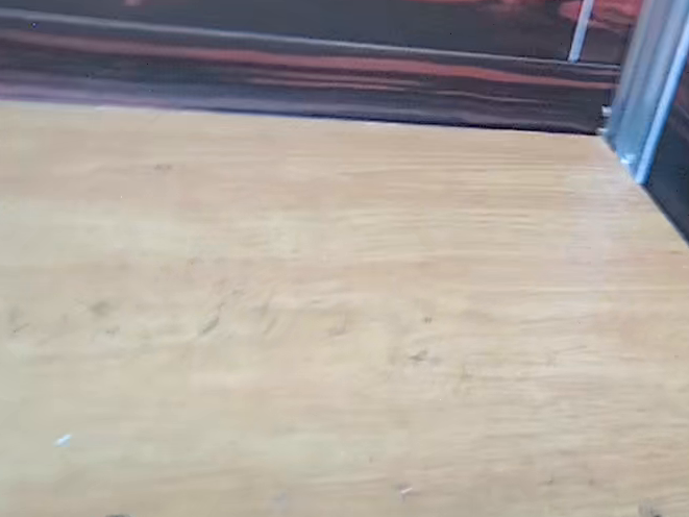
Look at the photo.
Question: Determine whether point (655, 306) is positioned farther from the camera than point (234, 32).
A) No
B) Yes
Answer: A

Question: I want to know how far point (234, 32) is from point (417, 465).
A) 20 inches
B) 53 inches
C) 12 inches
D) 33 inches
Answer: C

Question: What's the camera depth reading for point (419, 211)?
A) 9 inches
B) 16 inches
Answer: B

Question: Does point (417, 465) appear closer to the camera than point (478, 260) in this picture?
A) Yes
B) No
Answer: A

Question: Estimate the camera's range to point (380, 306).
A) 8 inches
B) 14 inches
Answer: B

